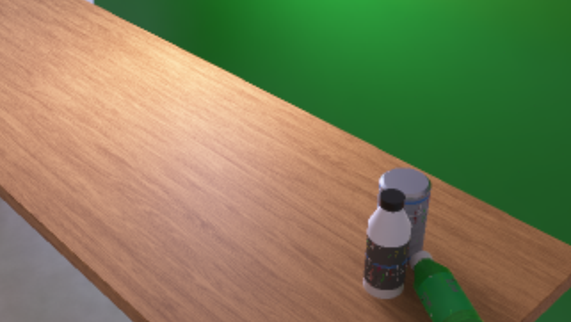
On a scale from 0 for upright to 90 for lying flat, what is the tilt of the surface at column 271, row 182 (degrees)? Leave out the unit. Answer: 90
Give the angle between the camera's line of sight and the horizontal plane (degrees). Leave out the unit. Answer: 34
